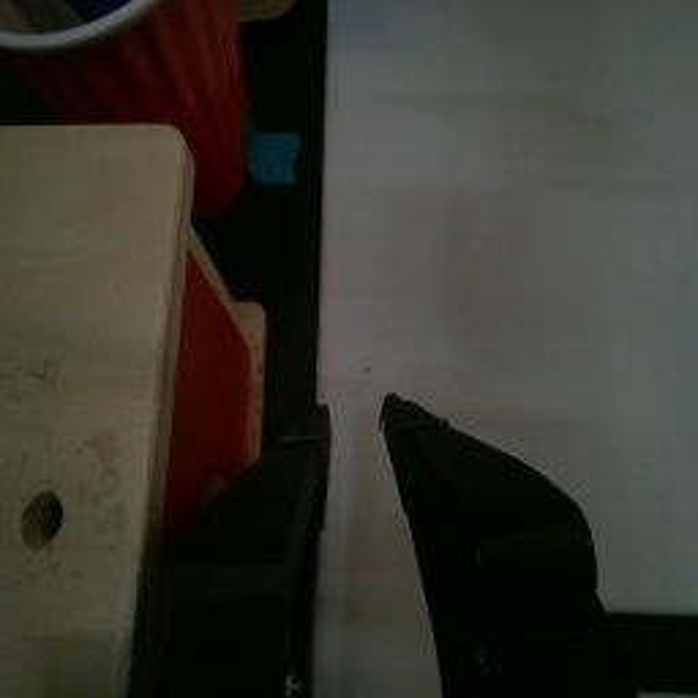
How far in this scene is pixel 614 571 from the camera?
0.524 ft

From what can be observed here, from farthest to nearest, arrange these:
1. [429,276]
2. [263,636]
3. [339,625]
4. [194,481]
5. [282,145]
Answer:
[282,145] → [429,276] → [339,625] → [194,481] → [263,636]

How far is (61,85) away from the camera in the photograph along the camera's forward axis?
0.392ft

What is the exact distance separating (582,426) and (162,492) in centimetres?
16.1

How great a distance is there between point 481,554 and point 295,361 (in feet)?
0.405

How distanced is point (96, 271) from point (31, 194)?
2.4 centimetres

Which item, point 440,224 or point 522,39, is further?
point 522,39

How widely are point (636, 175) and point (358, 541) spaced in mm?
184

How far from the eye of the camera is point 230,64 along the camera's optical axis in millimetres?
156

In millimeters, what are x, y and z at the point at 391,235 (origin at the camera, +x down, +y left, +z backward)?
(-40, -19, -198)

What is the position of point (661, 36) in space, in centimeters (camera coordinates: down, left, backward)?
(-12.4, -16.4, -22.0)

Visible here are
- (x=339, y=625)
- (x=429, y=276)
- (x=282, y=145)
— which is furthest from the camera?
(x=282, y=145)

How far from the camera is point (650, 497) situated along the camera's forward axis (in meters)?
0.166

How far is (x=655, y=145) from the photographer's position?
20.5 centimetres

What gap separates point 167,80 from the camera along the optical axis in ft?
0.428

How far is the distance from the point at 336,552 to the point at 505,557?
0.105 meters

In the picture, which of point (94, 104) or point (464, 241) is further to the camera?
point (464, 241)

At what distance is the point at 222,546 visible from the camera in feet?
0.238

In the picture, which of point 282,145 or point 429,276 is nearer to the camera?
point 429,276

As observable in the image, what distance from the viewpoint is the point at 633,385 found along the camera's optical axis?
17.7 centimetres

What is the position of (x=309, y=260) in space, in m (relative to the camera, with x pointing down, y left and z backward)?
(-0.032, 0.019, -0.197)

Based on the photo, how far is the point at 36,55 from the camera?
108 millimetres
